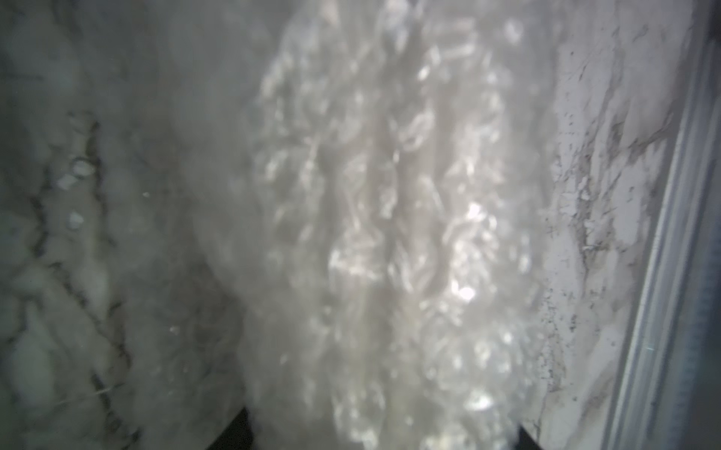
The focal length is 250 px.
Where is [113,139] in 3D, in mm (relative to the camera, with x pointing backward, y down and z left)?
(-68, -22, 68)

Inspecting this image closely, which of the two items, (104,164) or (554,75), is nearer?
(104,164)

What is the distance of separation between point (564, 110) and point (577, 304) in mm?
110

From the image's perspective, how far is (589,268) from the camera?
158 mm

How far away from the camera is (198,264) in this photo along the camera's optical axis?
0.078 meters

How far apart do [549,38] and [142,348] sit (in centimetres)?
20.2

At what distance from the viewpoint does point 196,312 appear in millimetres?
79

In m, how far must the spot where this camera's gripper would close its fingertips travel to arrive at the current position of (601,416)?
0.212

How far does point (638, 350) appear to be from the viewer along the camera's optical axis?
0.195m

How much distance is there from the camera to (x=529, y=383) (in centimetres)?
14.9

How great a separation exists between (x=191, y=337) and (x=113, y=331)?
0.019m

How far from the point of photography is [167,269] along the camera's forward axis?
0.075m

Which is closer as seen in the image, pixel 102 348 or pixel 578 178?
pixel 102 348

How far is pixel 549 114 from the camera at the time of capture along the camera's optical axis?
0.420ft

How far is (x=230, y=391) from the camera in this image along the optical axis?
0.085m

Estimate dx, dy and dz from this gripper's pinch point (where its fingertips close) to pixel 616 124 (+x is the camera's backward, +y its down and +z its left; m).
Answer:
(-0.055, -0.108, -0.149)

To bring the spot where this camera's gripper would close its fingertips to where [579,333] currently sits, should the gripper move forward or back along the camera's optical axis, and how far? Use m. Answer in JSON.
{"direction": "forward", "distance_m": 0.067}

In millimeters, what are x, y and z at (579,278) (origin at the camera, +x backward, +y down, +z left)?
(-156, 30, -132)

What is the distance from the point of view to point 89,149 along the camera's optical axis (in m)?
0.066

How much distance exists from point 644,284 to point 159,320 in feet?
0.950

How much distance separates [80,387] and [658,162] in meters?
0.311

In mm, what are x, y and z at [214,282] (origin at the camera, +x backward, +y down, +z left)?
(-80, 17, 48)

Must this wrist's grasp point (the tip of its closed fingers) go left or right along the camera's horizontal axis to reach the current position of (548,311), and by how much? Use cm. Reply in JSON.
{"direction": "right", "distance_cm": 10.7}

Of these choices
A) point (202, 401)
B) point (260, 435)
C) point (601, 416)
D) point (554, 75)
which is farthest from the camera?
point (601, 416)

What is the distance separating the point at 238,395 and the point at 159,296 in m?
0.040

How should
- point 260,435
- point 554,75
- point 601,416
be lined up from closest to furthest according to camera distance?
point 260,435, point 554,75, point 601,416

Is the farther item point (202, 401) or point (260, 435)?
point (202, 401)
